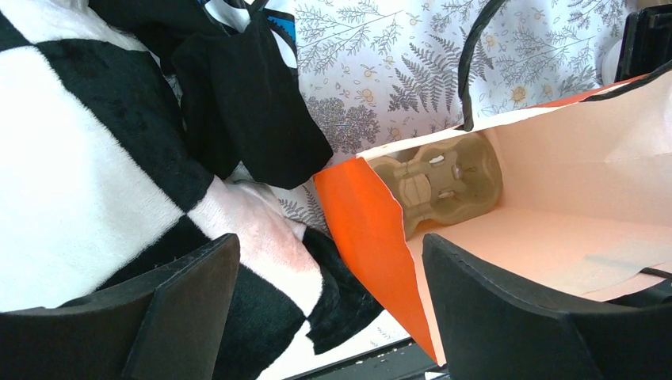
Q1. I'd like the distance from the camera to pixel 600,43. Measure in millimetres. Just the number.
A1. 472

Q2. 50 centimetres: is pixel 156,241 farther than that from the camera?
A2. no

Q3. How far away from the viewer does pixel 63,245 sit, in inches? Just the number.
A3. 8.2

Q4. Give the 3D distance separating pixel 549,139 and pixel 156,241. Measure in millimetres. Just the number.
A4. 335

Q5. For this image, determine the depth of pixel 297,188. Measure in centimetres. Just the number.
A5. 41.5

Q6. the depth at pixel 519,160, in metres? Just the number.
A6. 0.353

